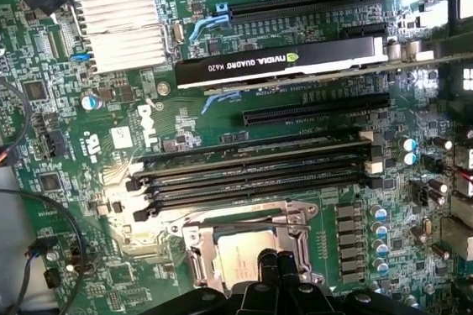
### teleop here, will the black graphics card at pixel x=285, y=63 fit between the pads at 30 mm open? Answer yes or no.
yes

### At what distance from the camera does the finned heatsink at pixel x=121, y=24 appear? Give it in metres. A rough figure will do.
0.18 m

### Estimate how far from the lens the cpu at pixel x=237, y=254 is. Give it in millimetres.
224 mm

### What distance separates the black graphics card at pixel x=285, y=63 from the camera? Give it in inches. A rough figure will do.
5 in

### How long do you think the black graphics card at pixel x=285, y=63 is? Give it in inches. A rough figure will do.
3 in

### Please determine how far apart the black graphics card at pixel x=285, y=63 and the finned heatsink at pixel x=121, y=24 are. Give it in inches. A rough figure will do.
4 in

